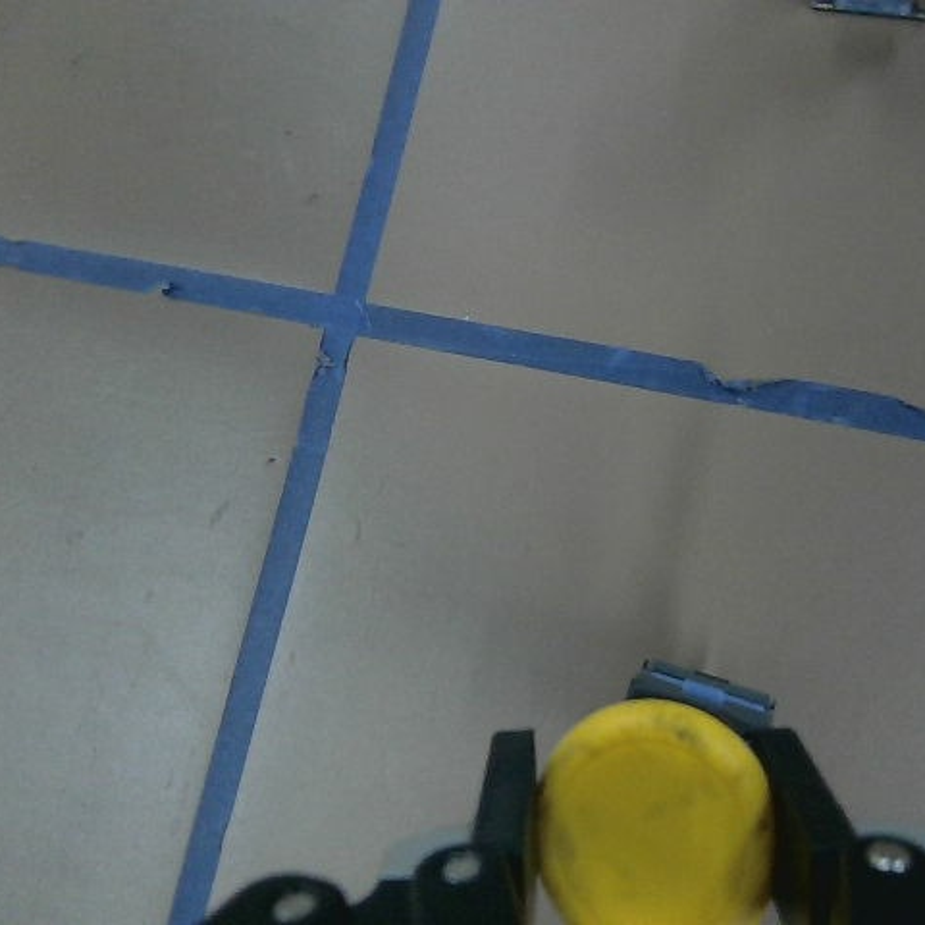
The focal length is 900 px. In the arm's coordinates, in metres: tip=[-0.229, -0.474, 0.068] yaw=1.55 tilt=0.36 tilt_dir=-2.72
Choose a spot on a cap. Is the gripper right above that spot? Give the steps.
Cap: at (652, 808)
Going straight down, the gripper lands at: (644, 785)
Offset right in the picture ≈ 0.003 m
Offset up in the picture ≈ 0.000 m
Picture right, in the arm's axes = (cos(yaw), sin(yaw)) = (cos(1.55), sin(1.55)) = (0.021, 1.000)
Picture up, in the arm's axes = (-sin(yaw), cos(yaw)) = (-1.000, 0.021)
Move = offset right × picture right + offset up × picture up = 0.003 × (0.021, 1.000) + 0.000 × (-1.000, 0.021) = (0.000, 0.003) m
New position = tip + move = (-0.229, -0.474) + (0.000, 0.003) = (-0.229, -0.471) m
Distance to move = √(0.000² + 0.003²) = 0.003 m
Lined up (within 0.02 m)? 0.003 < 0.02, so yes
